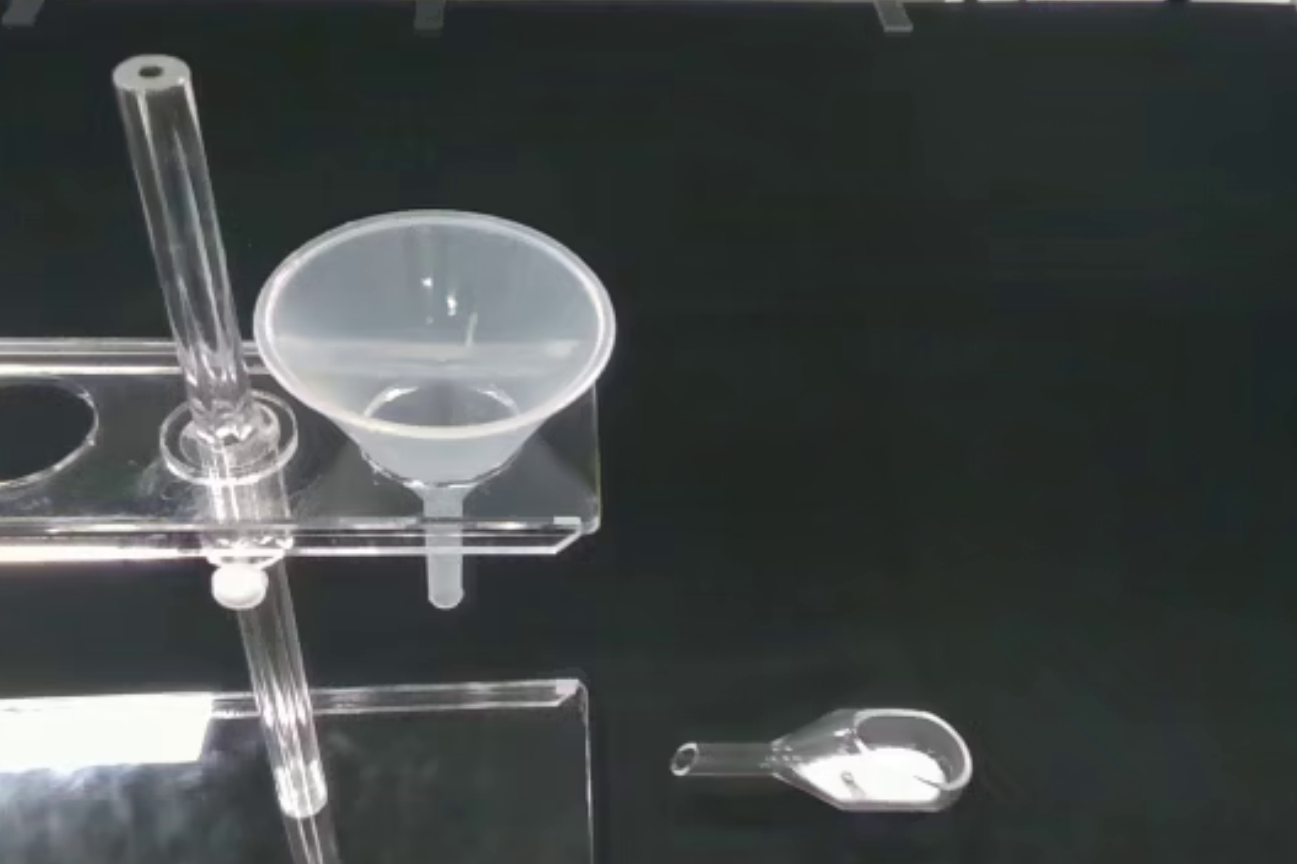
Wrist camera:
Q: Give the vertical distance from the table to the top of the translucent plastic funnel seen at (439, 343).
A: about 21.6 cm
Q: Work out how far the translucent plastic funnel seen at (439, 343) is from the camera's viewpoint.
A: about 40.9 cm
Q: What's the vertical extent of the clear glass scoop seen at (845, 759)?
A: about 2.2 cm
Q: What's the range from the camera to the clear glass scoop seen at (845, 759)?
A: about 53.6 cm
